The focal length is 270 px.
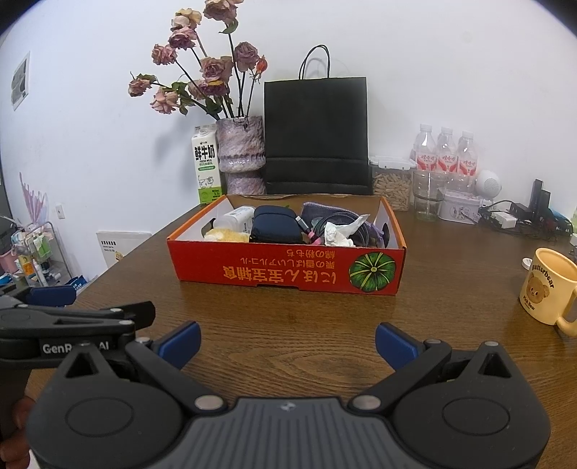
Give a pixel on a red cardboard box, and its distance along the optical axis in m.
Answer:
(288, 270), 0.346 m

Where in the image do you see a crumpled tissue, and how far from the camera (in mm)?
(339,232), 395 mm

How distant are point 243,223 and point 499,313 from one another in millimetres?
430

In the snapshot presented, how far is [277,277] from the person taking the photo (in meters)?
0.35

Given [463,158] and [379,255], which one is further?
[463,158]

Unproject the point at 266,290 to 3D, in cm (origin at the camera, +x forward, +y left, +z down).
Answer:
(36.9, 3.2, 4.1)

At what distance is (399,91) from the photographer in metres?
0.56

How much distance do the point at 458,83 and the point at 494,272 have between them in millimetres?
525

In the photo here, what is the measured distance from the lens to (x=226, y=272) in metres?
0.37

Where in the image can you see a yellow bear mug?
(548, 286)

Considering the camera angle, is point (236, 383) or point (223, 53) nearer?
point (236, 383)

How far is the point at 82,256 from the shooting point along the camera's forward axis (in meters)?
1.27

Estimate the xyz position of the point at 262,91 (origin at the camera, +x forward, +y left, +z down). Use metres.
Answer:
(0.651, 0.077, -0.482)

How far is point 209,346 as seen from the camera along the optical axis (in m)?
0.28

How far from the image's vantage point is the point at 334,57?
0.56m

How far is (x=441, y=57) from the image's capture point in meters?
0.47

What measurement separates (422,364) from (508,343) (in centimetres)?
28.6

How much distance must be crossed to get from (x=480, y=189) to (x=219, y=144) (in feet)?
2.36

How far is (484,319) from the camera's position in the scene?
0.28 metres

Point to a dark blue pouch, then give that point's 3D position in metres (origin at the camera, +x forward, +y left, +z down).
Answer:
[276, 225], at (0.374, 0.019, -0.049)

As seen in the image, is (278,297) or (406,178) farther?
(406,178)
